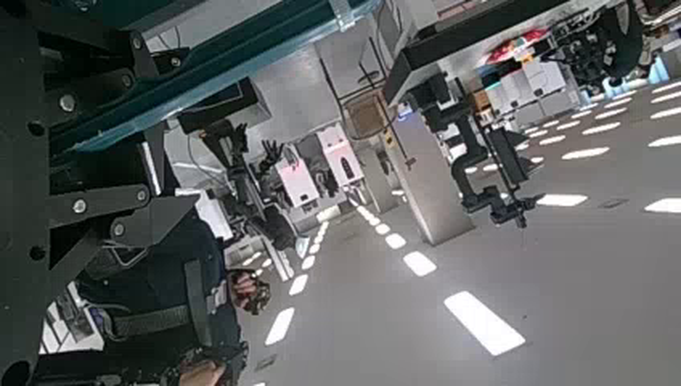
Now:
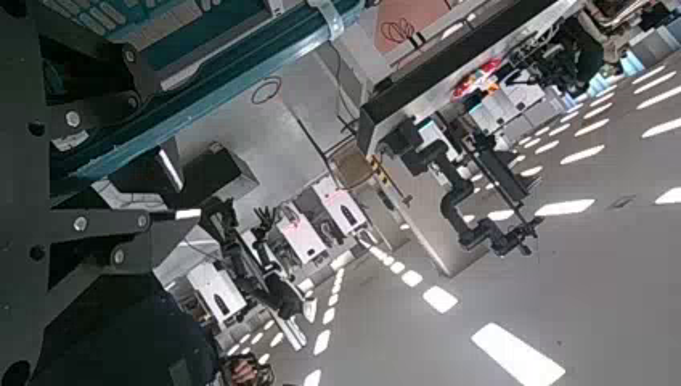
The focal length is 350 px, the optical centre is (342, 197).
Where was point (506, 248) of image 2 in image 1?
[504, 218]
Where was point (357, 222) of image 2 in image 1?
[354, 177]
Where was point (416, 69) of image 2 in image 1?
[462, 23]
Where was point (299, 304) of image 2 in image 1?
[293, 239]
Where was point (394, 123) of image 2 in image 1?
[426, 74]
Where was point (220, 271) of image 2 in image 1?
[213, 199]
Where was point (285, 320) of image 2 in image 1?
[277, 251]
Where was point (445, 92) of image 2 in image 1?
[482, 54]
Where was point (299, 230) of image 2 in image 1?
[296, 174]
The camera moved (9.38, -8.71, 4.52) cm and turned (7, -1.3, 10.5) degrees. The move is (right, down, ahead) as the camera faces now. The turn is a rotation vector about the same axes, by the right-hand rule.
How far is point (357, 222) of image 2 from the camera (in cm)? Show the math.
Match in image 1: (354, 177)
Lens distortion: small
With the camera's turn undone = (354, 177) rotated by (-7, 1.3, -10.5) degrees = (362, 217)
Shift in x = 362 − 357 = 5 px, too small to triangulate
Estimated depth ≈ 631.6 cm
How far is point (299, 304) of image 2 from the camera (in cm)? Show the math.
Match in image 1: (293, 239)
Lens distortion: small
With the camera's turn undone = (293, 239) rotated by (-7, 1.3, -10.5) degrees = (313, 291)
Shift in x = 313 − 299 = 14 px
Pixels from centre = 313 − 342 = -29 px
Depth = (focal length × move right − pixels from centre × move ahead) ÷ shift = (350 × 9.38 − (-29) × 4.52) ÷ 14 = (3283 − (-131.08)) ÷ 14 = 3414.08 ÷ 14 = 243.9 cm
